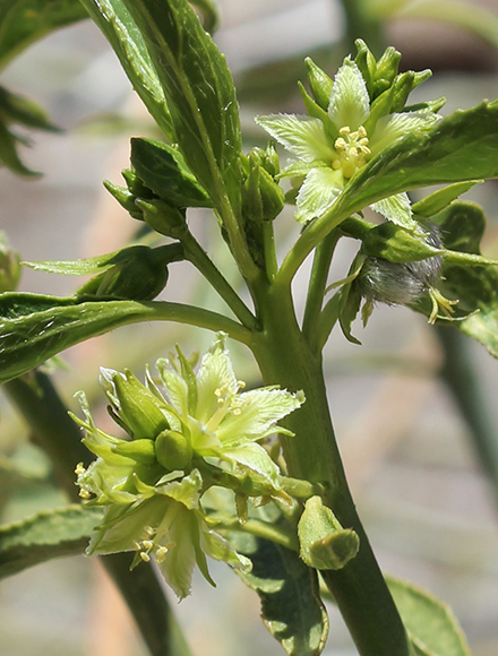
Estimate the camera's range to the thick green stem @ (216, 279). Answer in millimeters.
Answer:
55 millimetres
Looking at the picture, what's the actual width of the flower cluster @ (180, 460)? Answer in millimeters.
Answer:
11 millimetres
